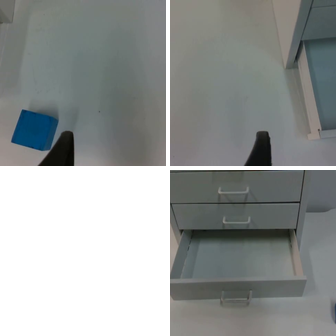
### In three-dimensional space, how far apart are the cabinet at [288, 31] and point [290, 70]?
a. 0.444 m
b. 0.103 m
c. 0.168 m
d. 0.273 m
b

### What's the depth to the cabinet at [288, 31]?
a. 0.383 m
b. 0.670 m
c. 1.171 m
a

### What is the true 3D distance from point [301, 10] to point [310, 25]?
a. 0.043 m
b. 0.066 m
a

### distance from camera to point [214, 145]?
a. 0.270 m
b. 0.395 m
b

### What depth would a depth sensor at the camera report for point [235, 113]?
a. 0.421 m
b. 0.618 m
a

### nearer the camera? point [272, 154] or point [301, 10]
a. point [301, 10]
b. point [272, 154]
a

